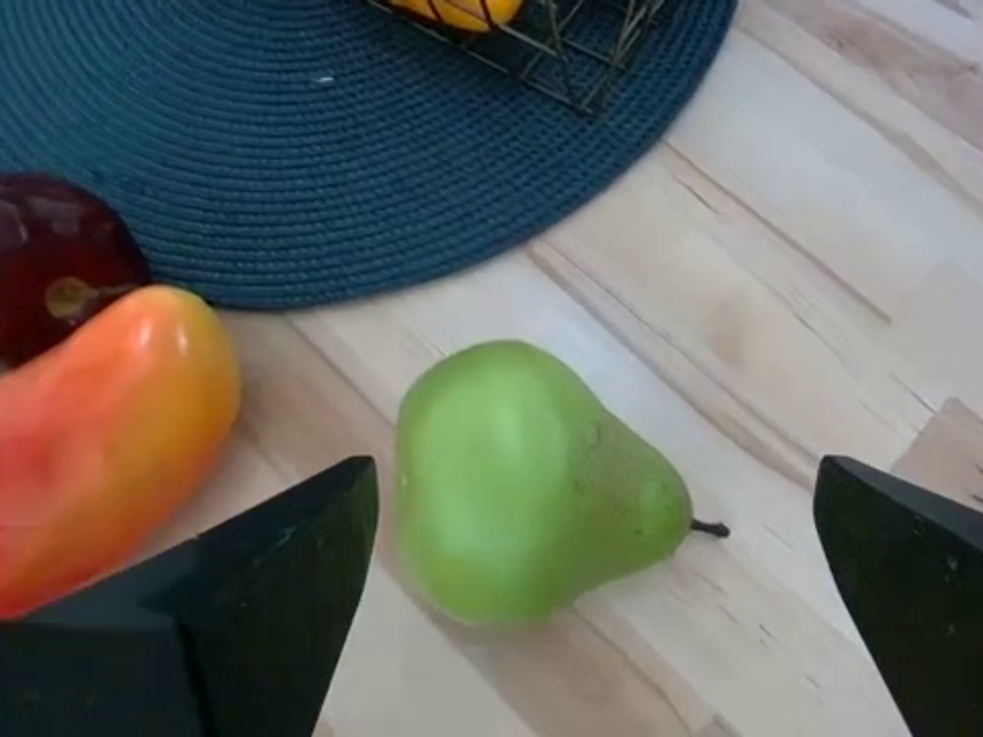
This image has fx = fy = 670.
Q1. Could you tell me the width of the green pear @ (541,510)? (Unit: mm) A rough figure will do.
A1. 65

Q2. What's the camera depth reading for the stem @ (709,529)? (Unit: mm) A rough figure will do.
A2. 210

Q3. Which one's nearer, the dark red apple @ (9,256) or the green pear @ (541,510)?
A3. green pear

